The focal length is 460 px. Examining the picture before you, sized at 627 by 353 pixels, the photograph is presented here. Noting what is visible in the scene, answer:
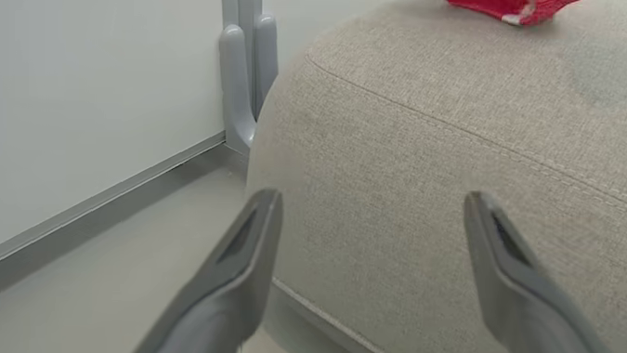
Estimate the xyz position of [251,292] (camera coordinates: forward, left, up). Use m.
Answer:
(0.079, 0.010, -0.020)

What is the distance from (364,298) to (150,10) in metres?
0.398

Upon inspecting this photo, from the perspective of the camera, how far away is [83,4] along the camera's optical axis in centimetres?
46.5

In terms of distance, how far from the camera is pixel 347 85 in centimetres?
33.1

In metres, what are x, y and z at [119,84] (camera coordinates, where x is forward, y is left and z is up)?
(0.535, 0.218, 0.105)

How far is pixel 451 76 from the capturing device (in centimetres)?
31.1

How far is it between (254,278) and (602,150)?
0.257 meters

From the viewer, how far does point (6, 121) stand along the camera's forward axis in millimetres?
457

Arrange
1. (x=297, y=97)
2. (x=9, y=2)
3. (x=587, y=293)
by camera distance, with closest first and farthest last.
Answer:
(x=587, y=293), (x=297, y=97), (x=9, y=2)

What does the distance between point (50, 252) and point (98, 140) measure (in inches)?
6.46

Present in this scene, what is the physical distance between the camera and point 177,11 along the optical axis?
553mm

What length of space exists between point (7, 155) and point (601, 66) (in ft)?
1.779

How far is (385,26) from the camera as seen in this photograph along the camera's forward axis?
369 millimetres

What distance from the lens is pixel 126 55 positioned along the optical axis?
527 mm

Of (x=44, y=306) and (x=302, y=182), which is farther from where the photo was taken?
(x=44, y=306)

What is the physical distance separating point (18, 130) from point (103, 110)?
0.090 m

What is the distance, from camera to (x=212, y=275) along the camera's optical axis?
0.080 meters

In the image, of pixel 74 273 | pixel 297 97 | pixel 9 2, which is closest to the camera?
pixel 297 97

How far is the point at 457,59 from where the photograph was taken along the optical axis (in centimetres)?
32.1

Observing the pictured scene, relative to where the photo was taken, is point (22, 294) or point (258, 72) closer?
point (22, 294)

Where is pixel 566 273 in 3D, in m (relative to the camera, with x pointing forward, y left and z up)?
(0.248, -0.147, -0.057)

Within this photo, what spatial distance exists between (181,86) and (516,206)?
0.473 m

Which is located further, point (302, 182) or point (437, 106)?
point (302, 182)
